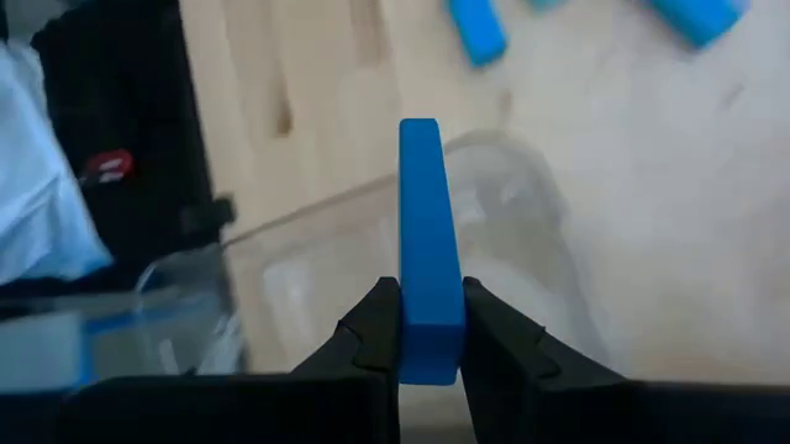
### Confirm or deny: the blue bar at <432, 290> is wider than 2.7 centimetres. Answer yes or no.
No.

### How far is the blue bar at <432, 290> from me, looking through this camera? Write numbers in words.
Nine centimetres.

